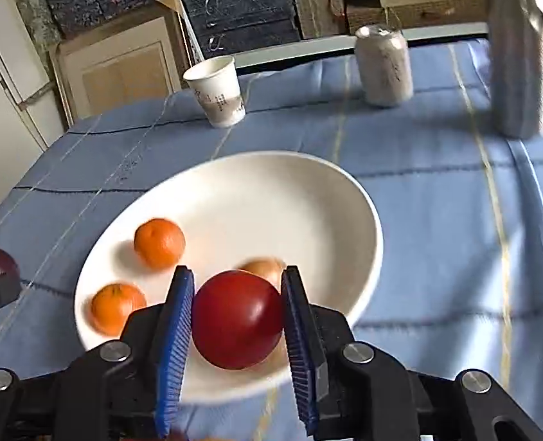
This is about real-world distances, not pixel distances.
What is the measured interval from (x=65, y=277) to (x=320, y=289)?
0.902 feet

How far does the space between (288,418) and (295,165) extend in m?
0.227

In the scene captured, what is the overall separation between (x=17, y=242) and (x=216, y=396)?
0.403m

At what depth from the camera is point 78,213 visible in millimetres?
473

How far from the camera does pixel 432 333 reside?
244 millimetres

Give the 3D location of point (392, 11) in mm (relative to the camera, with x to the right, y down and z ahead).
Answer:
(405, -658, 1109)

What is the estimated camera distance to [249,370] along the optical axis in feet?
0.791

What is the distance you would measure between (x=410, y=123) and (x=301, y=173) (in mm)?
155

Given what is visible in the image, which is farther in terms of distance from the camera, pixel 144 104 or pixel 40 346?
pixel 144 104

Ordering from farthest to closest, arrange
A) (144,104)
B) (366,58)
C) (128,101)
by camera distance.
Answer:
(128,101) → (144,104) → (366,58)

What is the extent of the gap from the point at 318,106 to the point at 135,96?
109.4 cm

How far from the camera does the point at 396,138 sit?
0.407 m

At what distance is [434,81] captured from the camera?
0.469 meters

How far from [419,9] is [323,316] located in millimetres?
1288

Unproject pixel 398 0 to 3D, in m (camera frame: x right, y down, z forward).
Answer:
(0.420, -0.686, 1.077)

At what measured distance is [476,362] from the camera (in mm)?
212

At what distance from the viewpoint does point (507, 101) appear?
1.101ft

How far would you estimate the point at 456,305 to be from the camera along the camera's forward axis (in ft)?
0.824

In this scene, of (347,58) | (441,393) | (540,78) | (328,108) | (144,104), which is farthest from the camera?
(144,104)

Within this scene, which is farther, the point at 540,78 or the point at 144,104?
the point at 144,104

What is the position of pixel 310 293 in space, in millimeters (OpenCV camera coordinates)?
(30, 55, 293)

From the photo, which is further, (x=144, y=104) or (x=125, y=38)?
(x=125, y=38)

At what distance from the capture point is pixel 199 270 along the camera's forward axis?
34.2 cm
